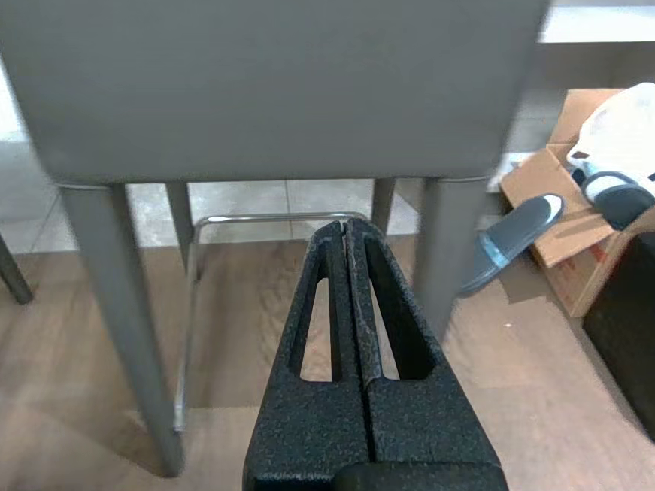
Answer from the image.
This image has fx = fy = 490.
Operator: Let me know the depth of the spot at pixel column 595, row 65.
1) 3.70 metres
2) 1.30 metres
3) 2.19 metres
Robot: 2
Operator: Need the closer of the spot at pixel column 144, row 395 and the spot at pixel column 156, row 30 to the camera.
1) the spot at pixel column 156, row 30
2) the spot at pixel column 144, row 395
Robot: 1
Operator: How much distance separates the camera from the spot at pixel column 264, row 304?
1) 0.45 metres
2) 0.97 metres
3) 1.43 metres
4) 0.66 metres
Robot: 2
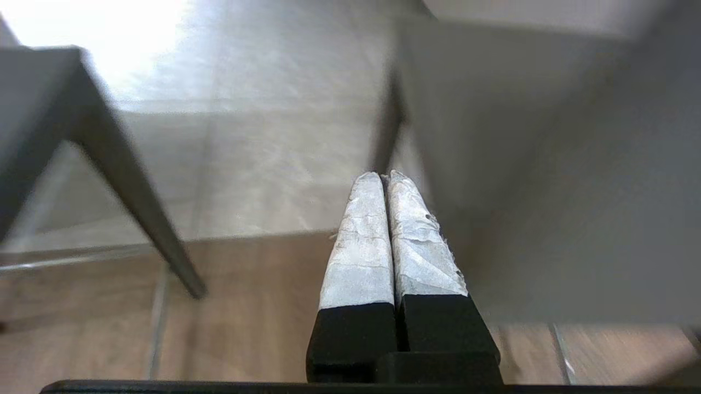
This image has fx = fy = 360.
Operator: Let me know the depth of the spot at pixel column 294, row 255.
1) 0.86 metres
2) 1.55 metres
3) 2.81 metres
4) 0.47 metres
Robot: 1
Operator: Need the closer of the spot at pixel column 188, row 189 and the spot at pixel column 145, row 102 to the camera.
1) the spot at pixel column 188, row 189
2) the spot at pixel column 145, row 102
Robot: 1
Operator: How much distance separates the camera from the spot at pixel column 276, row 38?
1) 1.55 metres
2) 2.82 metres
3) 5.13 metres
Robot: 1
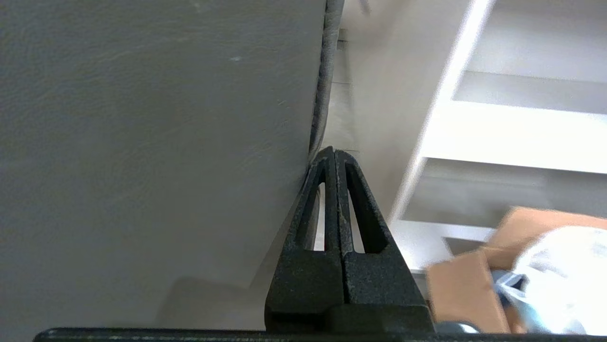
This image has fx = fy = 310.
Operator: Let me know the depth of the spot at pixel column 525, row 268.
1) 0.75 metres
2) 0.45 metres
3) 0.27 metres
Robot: 2
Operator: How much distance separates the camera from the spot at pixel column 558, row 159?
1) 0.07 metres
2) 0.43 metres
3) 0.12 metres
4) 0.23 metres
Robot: 2
